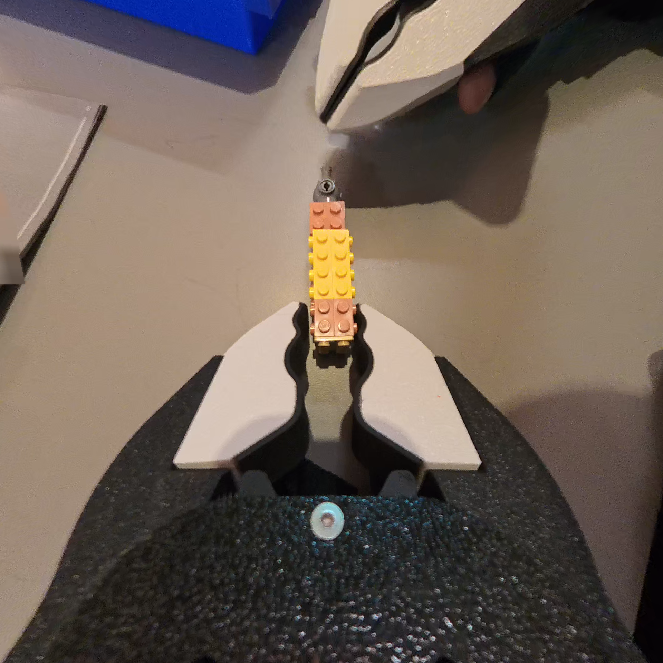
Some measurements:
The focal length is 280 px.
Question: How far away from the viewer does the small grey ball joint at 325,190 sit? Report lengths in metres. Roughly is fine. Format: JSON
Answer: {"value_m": 0.13}

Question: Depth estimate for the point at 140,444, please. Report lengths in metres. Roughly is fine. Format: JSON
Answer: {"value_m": 0.06}

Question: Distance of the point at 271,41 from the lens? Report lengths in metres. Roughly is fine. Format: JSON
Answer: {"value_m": 0.19}

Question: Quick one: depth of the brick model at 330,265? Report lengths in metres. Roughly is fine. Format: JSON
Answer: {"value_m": 0.12}

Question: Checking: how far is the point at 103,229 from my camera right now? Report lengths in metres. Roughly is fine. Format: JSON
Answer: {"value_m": 0.15}

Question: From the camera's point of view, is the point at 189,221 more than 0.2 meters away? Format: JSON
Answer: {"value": false}

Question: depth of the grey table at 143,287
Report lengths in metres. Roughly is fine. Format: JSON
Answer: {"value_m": 0.15}

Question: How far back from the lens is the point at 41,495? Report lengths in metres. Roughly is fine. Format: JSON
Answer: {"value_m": 0.13}

